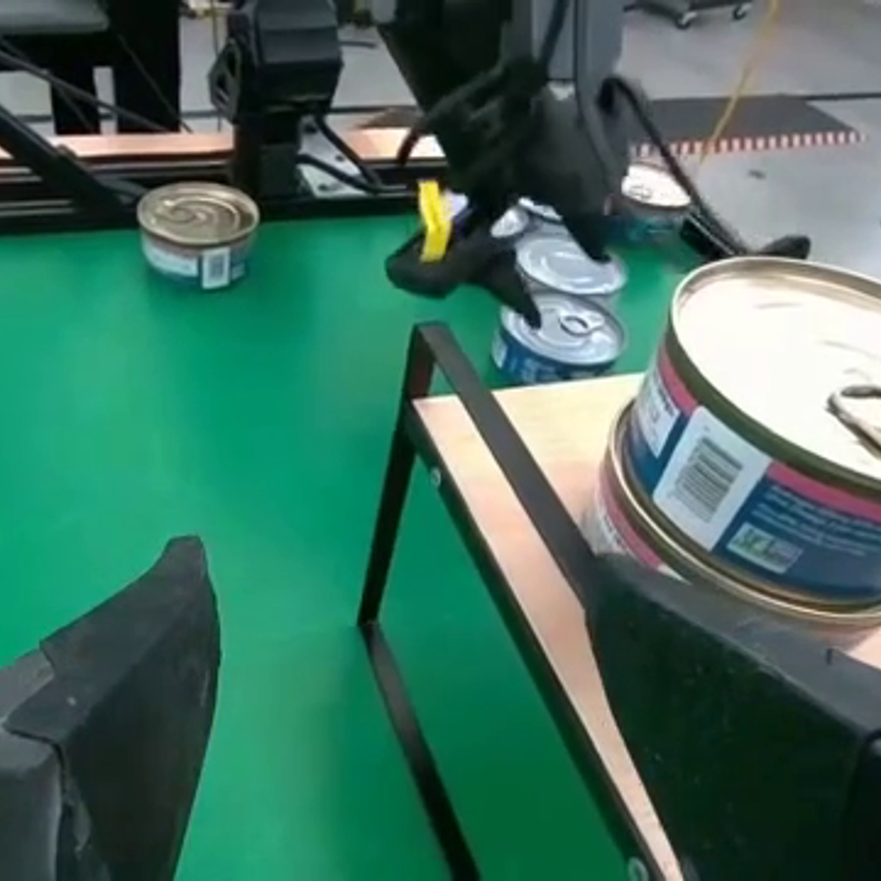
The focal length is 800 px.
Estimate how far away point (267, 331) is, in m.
0.55
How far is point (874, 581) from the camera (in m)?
0.17
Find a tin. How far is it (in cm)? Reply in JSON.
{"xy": [843, 429], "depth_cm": 17.0}
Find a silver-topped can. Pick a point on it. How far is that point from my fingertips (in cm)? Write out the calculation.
Where the fingertips would meet: at (417, 579), depth ≈ 10.9 cm
Silver-topped can: at (564, 351), depth ≈ 51.2 cm
Ahead = object depth − fingertip depth = 51.2 − 10.9 = 40.3 cm
Right of the fingertips ≈ 13.4 cm
Down from the fingertips ≈ -7.8 cm
Distance = √(ahead² + right² + down²) = √(40.3² + 13.4² + (-7.8)²) = 43.2 cm
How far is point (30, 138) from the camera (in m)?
0.56
